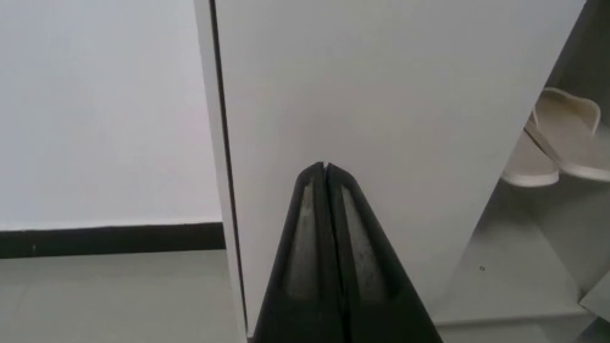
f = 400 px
Let me know the depth of the white slippers at pixel (569, 140). [cm] Answer in a sentence. Answer: Seen from the camera, the white slippers at pixel (569, 140) lie at a depth of 46.8 centimetres.
Is the spot at (104, 38) more distant from the camera than 60 centimetres? Return a boolean. Answer: False
I'd like to know the distance between the spot at (104, 38) and the white slippers at pixel (569, 140). [cm] Answer in a sentence. Answer: Measured point to point, the spot at (104, 38) and the white slippers at pixel (569, 140) are 57.6 centimetres apart.
the spot at (137, 186) further than 40 centimetres from cam
Return a boolean. Answer: True
